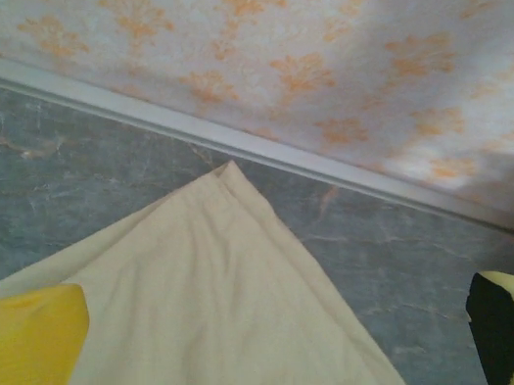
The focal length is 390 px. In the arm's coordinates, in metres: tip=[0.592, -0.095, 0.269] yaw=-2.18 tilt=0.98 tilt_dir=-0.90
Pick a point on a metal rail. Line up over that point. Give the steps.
Metal rail: pixel (353, 174)
Spot straight below the gripper: (156, 330)
Error right in the image ≈ 0.196 m
Error up in the image ≈ 0.163 m
Image right, in the arm's axes = (cos(yaw), sin(yaw)) = (cos(-2.18), sin(-2.18)) = (-0.572, -0.820)
Image up, in the arm's axes = (-sin(yaw), cos(yaw)) = (0.820, -0.572)
Move = error right * image right + error up * image up = 0.196 * (-0.572, -0.820) + 0.163 * (0.820, -0.572) = (0.022, -0.254) m
Goal = tip + move = (0.592, -0.095) + (0.022, -0.254) = (0.614, -0.349) m
Length of the move = sqrt(0.022^2 + (-0.254)^2) = 0.255 m
Already lined up (within 0.02 m)? 0.255 >= 0.02, so no
